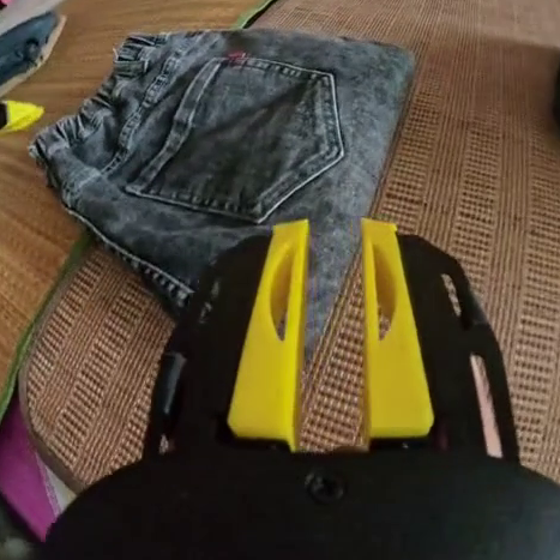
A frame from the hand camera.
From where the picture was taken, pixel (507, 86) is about 12.2 inches away.
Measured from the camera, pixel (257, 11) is 18.4 inches away.
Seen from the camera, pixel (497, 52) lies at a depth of 13.3 inches.
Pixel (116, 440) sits 10.6 inches from the camera.
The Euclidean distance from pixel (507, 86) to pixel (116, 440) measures 22.0 inches.
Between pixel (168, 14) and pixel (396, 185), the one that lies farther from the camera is pixel (168, 14).
